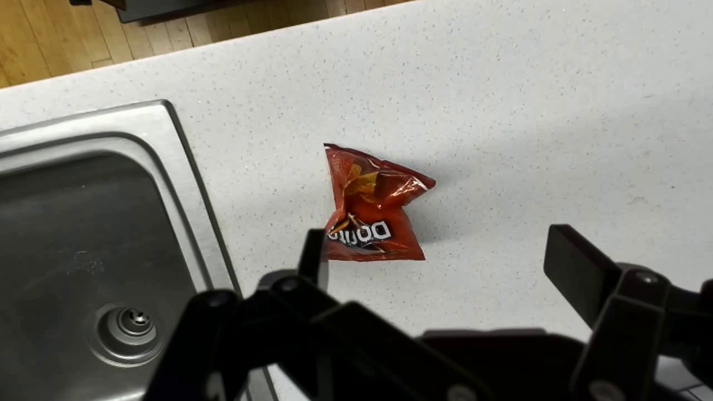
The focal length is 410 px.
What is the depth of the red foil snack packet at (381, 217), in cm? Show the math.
Actual size ≈ 10.5 cm
Edges: (380, 160), (382, 260)
Size in pixels = √((382 − 380)² + (260 − 160)²) = 100 px
Depth = focal length × actual size / size in pixels = 410 × 10.5 / 100 = 43.0 cm
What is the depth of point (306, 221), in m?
0.484
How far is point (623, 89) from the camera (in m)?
0.491
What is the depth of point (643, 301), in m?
0.101
